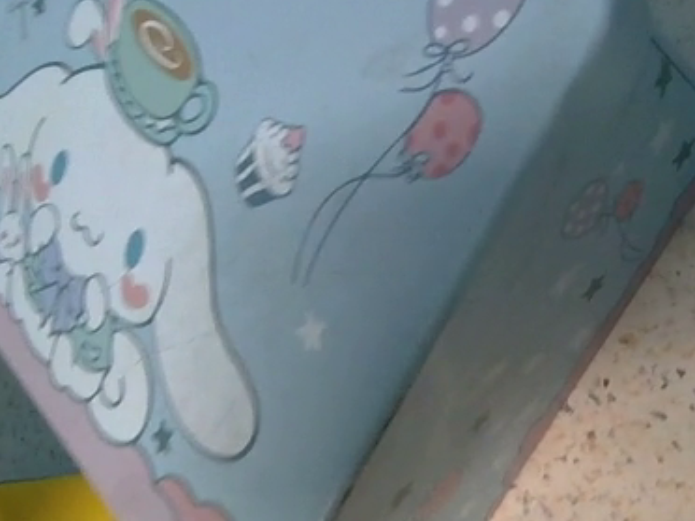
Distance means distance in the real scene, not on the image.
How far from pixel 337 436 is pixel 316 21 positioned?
65mm

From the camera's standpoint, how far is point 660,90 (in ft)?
0.36

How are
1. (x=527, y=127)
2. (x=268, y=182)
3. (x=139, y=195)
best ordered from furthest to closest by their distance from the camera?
1. (x=139, y=195)
2. (x=268, y=182)
3. (x=527, y=127)

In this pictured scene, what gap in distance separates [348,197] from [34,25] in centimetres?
10.7

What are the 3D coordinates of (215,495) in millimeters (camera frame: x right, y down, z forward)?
(-22, 40, 127)

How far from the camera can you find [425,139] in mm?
105

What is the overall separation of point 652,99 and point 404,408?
62 mm

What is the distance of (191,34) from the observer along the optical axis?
0.462 feet

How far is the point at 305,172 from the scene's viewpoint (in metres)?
0.12

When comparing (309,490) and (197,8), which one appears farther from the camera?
(197,8)

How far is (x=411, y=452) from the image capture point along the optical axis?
118 millimetres

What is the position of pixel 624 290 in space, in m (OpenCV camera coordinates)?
(0.059, 0.006, 0.150)

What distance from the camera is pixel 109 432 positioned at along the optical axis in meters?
0.15

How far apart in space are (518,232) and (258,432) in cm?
5.4

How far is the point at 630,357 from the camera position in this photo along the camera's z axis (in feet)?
0.51

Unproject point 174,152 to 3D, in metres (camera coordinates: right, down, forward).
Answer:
(-0.031, -0.020, 0.141)

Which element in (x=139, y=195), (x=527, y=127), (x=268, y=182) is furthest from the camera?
(x=139, y=195)

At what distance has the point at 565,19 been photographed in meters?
0.09

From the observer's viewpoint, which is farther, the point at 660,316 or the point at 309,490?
the point at 660,316

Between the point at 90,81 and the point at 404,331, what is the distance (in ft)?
0.32

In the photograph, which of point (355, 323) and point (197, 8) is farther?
point (197, 8)

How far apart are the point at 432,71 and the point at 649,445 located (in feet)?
0.32

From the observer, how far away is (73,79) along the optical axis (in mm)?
167
